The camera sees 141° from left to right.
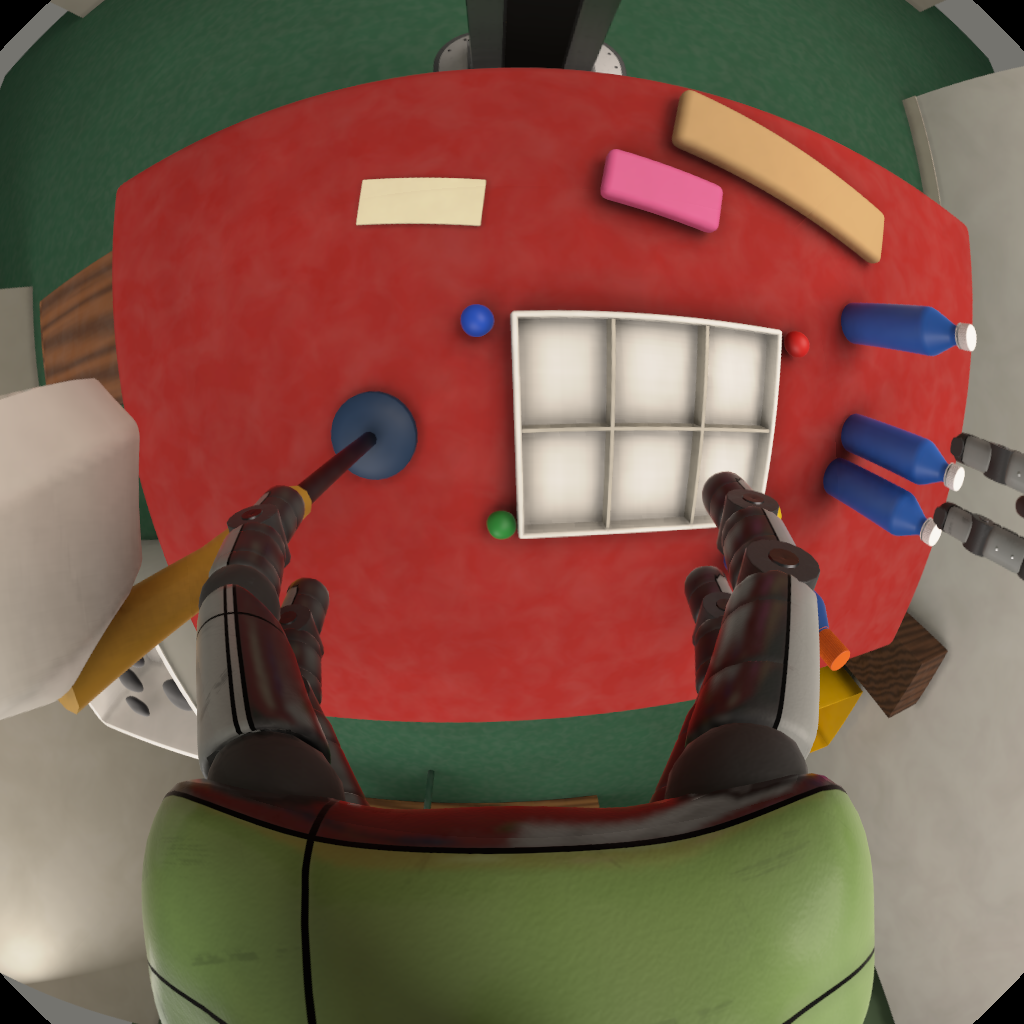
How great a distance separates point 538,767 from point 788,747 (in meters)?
2.203

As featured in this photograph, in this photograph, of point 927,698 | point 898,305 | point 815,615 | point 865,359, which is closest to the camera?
point 815,615

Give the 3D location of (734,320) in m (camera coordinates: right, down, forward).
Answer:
(0.231, -0.199, 0.357)

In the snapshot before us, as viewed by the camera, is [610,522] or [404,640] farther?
[404,640]

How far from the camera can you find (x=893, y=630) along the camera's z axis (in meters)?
0.565

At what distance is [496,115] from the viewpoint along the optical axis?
0.269 metres

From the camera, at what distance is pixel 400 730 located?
5.526 ft

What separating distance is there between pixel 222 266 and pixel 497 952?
0.514m

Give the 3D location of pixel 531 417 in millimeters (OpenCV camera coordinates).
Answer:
(19, -91, 391)

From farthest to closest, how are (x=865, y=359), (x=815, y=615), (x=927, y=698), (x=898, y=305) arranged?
1. (x=927, y=698)
2. (x=865, y=359)
3. (x=898, y=305)
4. (x=815, y=615)

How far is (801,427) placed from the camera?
0.403m

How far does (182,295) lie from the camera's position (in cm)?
31.6

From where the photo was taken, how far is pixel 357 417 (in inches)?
14.56

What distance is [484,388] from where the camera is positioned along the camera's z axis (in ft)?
1.254

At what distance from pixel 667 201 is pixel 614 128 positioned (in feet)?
0.333

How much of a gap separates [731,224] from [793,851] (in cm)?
48.3

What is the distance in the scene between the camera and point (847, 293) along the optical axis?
1.100ft

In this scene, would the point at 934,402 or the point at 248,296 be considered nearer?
the point at 248,296

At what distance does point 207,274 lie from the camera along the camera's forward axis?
311 millimetres

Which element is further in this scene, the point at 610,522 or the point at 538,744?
the point at 538,744

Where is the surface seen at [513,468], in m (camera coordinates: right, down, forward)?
(0.002, -0.044, 0.415)

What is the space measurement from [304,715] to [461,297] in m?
0.375

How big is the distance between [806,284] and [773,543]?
1.505ft
